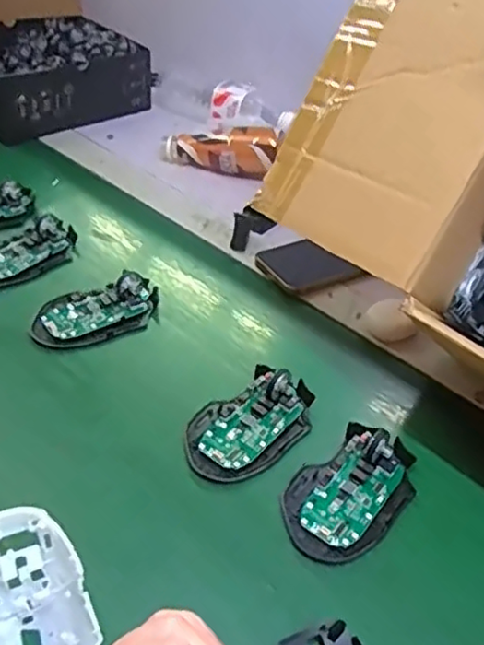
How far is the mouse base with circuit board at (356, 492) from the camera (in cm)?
45.7
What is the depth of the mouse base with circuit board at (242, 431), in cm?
49.7
